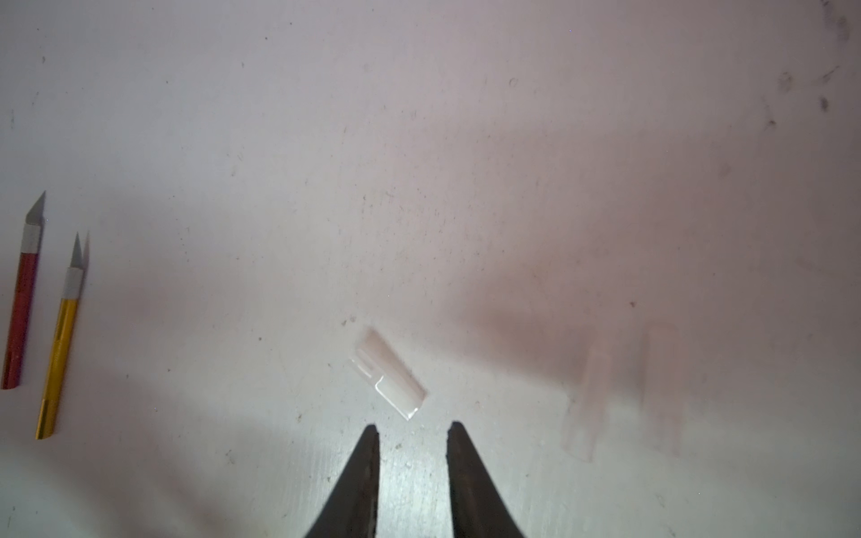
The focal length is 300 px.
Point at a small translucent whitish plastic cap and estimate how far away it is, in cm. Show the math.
Location: (389, 373)
Edge pixels: (358, 339), (418, 409)
Apparent span = √((418 − 358)² + (409 − 339)²) = 92 px
True span ≈ 4.5 cm
Distance = focal length × true span / apparent span = 300 × 4.5 / 92 = 14.7 cm
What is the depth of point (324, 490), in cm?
16.1
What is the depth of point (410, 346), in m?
0.153
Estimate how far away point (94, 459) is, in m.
0.204
